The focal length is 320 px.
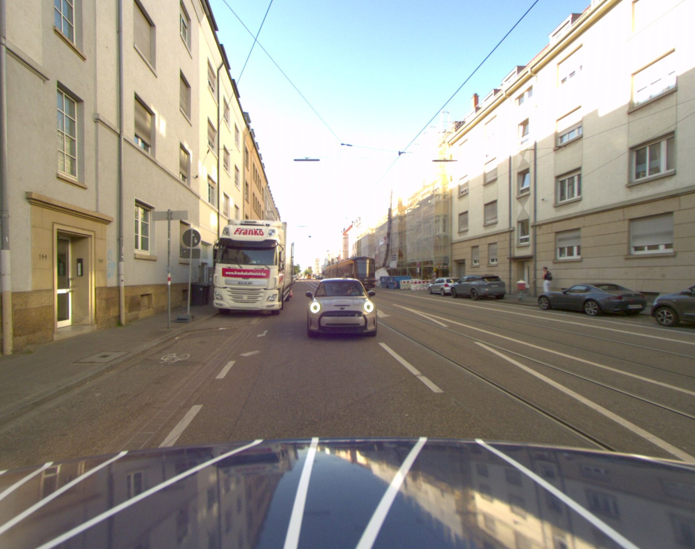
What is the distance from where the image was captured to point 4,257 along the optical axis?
4.99 m

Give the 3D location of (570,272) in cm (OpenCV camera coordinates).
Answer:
(1208, -10, 1889)

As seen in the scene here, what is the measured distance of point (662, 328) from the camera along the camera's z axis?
10.7m

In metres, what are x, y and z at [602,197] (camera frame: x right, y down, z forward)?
(12.36, -3.74, 17.11)

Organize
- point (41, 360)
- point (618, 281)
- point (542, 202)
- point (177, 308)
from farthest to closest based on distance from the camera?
point (542, 202), point (618, 281), point (177, 308), point (41, 360)

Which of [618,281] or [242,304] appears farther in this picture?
[618,281]

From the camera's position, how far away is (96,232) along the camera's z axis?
7530 millimetres

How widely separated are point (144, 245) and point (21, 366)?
6.42m

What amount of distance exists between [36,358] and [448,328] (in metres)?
9.97

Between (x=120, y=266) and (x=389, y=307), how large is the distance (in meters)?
11.6

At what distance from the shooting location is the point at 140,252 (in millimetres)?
10139

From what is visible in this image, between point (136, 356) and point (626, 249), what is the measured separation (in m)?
19.7

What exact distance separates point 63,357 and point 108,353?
718 millimetres

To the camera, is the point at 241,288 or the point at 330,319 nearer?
the point at 330,319

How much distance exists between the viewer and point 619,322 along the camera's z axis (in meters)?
12.2

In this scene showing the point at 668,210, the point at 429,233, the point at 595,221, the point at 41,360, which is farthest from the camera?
the point at 429,233

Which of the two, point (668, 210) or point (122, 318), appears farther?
point (668, 210)

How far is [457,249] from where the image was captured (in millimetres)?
31500

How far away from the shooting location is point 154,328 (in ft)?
28.8

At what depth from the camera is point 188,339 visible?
7965 millimetres

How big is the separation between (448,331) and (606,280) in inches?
472

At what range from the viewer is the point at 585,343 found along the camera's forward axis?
321 inches

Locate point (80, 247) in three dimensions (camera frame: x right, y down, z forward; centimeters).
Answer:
(-654, -65, 715)
